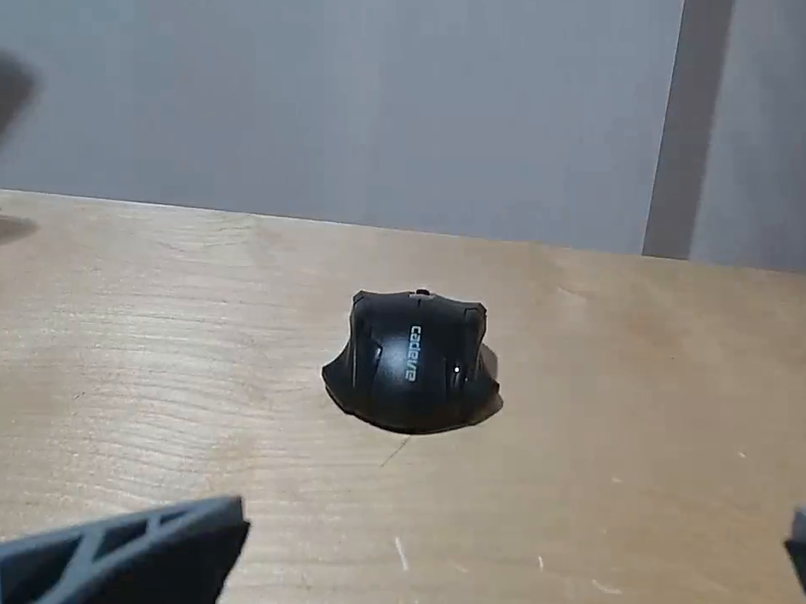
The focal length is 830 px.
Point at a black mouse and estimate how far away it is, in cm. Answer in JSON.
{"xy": [411, 371], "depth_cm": 32.8}
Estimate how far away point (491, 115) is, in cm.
143.4
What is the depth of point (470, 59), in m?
1.41
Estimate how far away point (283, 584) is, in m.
0.23
